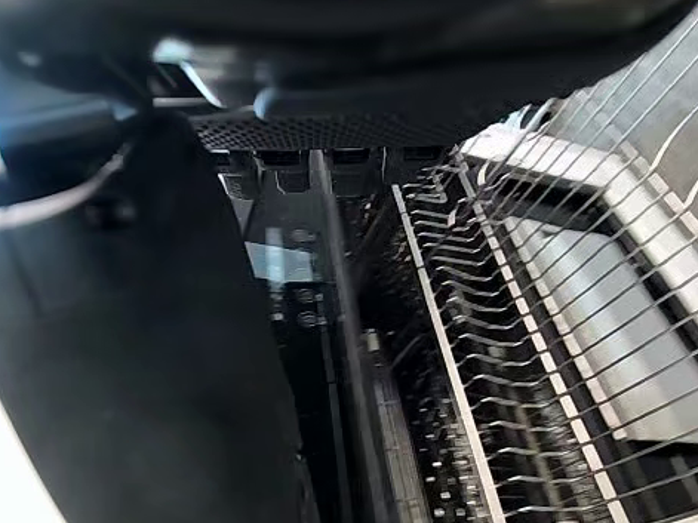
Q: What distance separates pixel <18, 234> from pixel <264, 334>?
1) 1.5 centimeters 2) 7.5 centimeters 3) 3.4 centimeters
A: 3
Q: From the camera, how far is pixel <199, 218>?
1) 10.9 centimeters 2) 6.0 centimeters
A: 2
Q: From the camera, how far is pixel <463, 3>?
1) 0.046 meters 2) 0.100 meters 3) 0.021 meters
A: 1
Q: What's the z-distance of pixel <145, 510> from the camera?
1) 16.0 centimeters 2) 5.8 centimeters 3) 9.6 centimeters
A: 2
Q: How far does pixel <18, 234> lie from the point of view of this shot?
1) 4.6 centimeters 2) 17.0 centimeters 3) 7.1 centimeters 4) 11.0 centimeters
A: 1
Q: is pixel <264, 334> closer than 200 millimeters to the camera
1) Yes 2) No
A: 1
